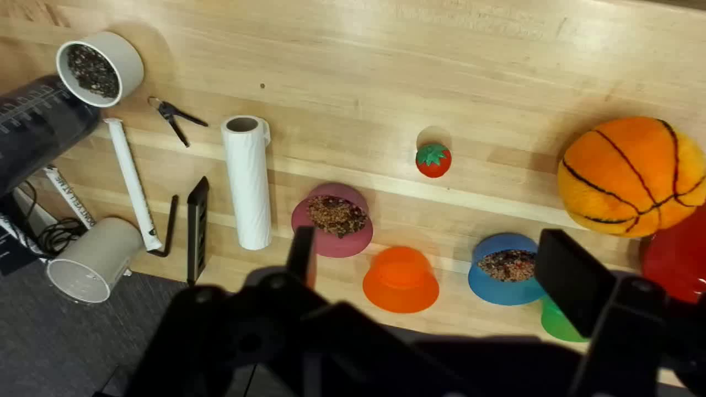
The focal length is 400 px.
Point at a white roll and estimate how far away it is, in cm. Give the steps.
Pixel: (248, 182)
Opposite edges: (229, 185), (268, 179)
Apparent span = sqrt((268 - 229)**2 + (185 - 179)**2) = 39 px
Real span ~ 5.3 cm
Distance = focal length * real span / apparent span = 400 * 5.3 / 39 = 54.4 cm
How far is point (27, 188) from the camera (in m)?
0.691
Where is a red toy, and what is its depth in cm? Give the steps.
Pixel: (435, 166)
Opposite edges: (415, 159), (451, 159)
Apparent span = 451 - 415 = 36 px
Real span ~ 4.4 cm
Distance = focal length * real span / apparent span = 400 * 4.4 / 36 = 48.9 cm
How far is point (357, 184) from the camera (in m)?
0.581
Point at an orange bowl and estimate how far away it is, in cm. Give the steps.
Pixel: (400, 281)
Opposite edges: (363, 279), (436, 279)
Apparent span = 436 - 363 = 73 px
Real span ~ 12.0 cm
Distance = focal length * real span / apparent span = 400 * 12.0 / 73 = 65.8 cm
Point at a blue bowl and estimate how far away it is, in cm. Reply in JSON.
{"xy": [504, 270], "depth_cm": 61.7}
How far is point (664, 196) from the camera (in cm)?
40.7
